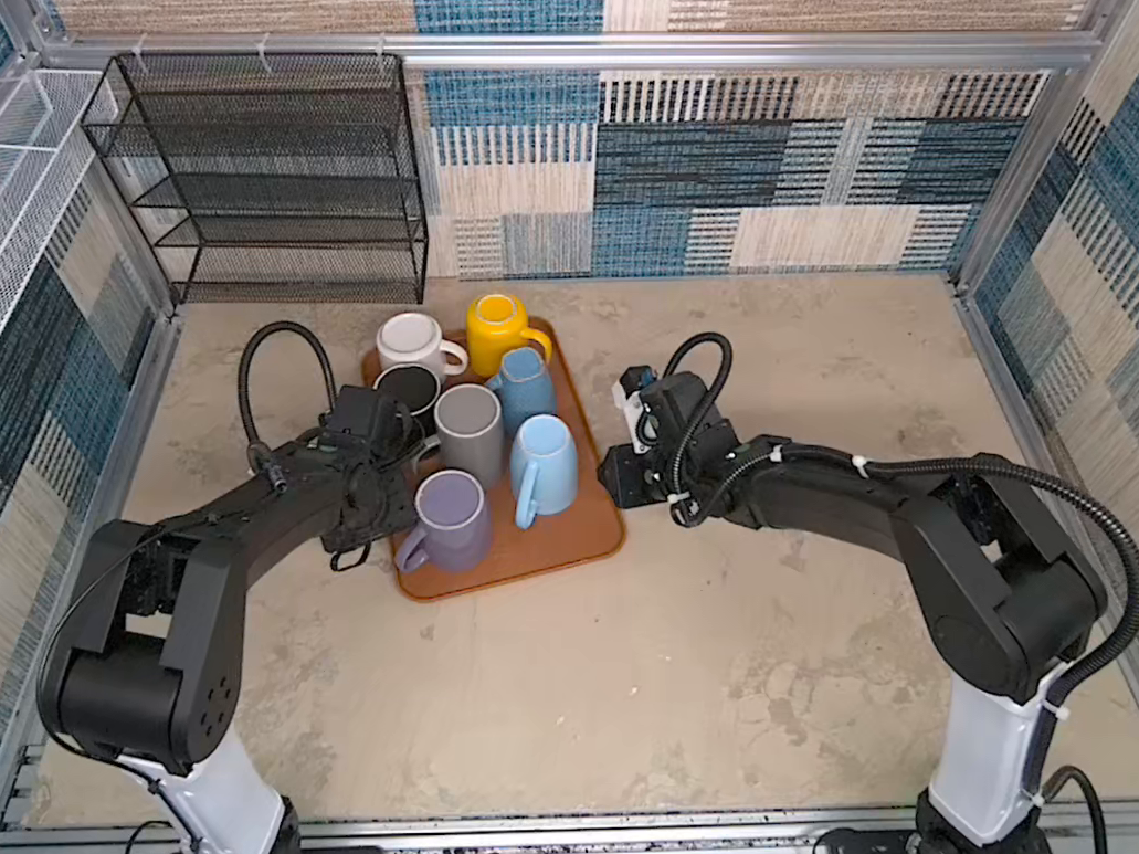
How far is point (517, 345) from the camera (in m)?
1.049
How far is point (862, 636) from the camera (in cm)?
89.7
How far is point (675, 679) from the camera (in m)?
0.871
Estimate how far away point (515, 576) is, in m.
0.942
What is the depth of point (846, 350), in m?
1.153
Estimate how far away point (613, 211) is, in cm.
119.0
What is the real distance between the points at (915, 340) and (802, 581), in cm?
42.4
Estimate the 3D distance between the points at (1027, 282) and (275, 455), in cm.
100.1
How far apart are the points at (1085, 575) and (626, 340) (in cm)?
70.6
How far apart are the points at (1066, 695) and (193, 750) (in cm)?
53.9
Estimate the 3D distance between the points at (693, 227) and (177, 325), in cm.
76.4
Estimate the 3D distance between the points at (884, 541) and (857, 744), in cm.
36.0
